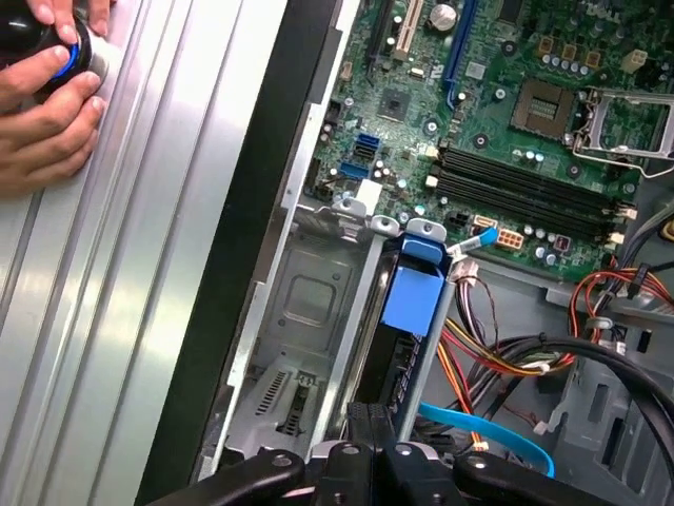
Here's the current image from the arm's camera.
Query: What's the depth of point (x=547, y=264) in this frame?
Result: 0.311 m.
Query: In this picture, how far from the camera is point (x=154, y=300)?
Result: 0.343 m.
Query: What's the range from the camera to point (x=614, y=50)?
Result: 0.315 m.
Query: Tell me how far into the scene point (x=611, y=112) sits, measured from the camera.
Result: 0.316 m.
